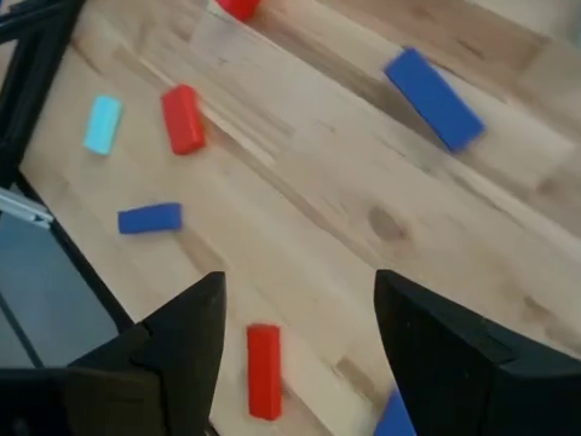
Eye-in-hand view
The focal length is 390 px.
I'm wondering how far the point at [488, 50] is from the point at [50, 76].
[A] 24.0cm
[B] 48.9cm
B
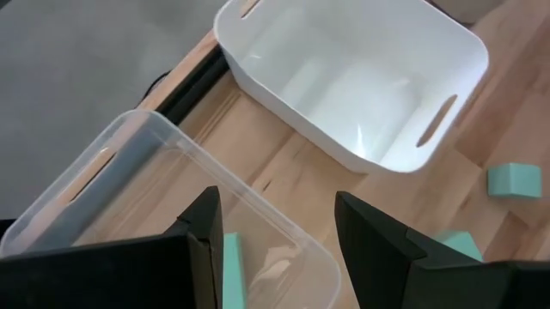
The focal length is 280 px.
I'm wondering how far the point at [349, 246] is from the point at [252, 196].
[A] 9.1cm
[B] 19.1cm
B
